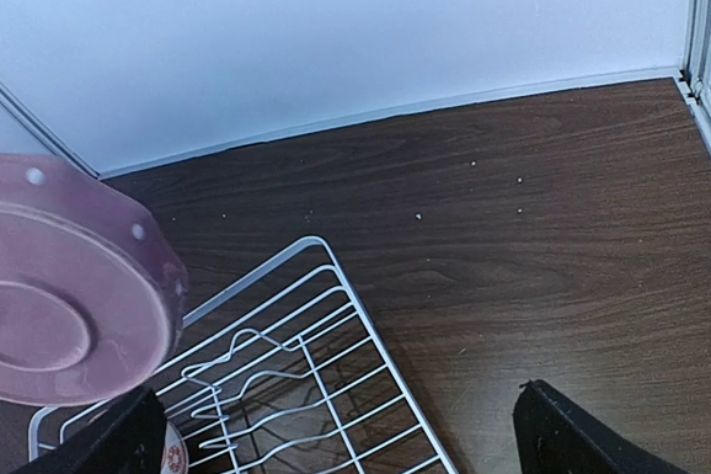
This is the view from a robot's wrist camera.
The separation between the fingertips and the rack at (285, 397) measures 12.3 in.
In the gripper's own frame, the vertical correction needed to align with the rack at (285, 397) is 9.5 in down.
